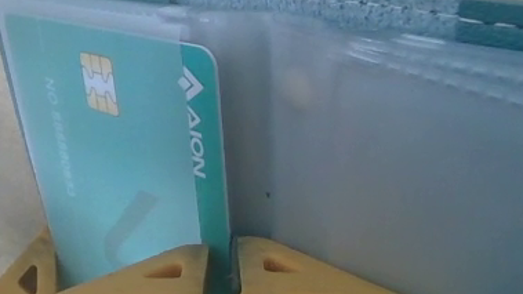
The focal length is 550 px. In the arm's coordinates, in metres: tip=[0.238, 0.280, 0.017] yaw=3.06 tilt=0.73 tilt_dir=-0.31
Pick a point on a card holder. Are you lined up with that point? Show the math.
Card holder: pixel (334, 6)
Where the gripper would land if it went straight down: (247, 248)
Offset right in the picture: about 0.016 m
Offset up in the picture: about 0.047 m
Picture right, in the arm's axes = (cos(yaw), sin(yaw)) = (cos(3.06), sin(3.06)) = (-0.997, 0.082)
Picture up, in the arm's axes = (-sin(yaw), cos(yaw)) = (-0.082, -0.997)
Move = offset right * picture right + offset up * picture up = 0.016 * (-0.997, 0.082) + 0.047 * (-0.082, -0.997) = (-0.020, -0.046) m
Goal = tip + move = (0.238, 0.280) + (-0.020, -0.046) = (0.218, 0.234) m
Length of the move = sqrt((-0.020)^2 + (-0.046)^2) = 0.050 m
Lined up (within 0.02 m)? 0.050 >= 0.02, so no
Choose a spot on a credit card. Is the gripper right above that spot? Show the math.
Credit card: pixel (129, 135)
Where the gripper would land if it went straight down: (247, 248)
Offset right in the picture: about -0.020 m
Offset up in the picture: about 0.020 m
Picture right, in the arm's axes = (cos(yaw), sin(yaw)) = (cos(3.06), sin(3.06)) = (-0.997, 0.082)
Picture up, in the arm's axes = (-sin(yaw), cos(yaw)) = (-0.082, -0.997)
Move = offset right * picture right + offset up * picture up = -0.020 * (-0.997, 0.082) + 0.020 * (-0.082, -0.997) = (0.018, -0.022) m
Goal = tip + move = (0.238, 0.280) + (0.018, -0.022) = (0.256, 0.258) m
Length of the move = sqrt(0.018^2 + (-0.022)^2) = 0.028 m
Lined up (within 0.02 m)? 0.028 >= 0.02, so no
